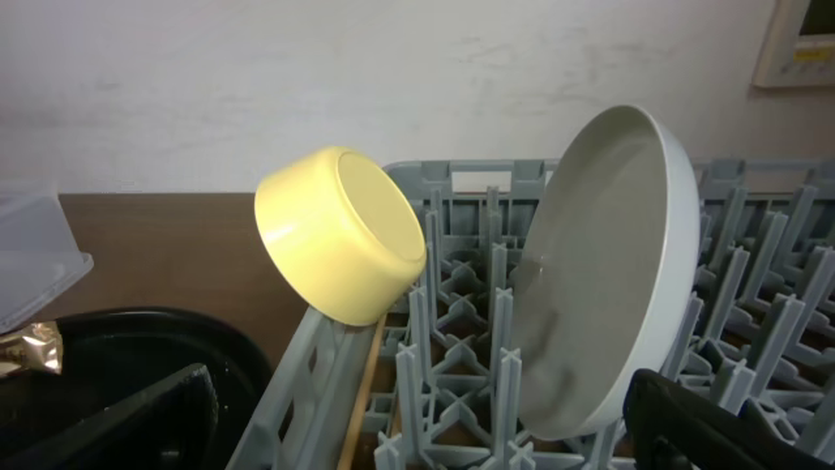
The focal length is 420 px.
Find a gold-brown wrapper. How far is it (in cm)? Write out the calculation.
Pixel: (30, 345)
Opposite edges: (29, 325), (31, 368)
Size in pixels = sqrt((31 - 29)**2 + (368 - 325)**2) = 43 px
Actual size ~ 3.4 cm
Depth = focal length * actual size / size in pixels = 420 * 3.4 / 43 = 33.2 cm
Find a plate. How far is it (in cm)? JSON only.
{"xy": [607, 265], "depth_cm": 24.0}
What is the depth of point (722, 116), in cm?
53.3
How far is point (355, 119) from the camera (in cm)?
59.4
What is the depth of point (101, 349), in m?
0.363
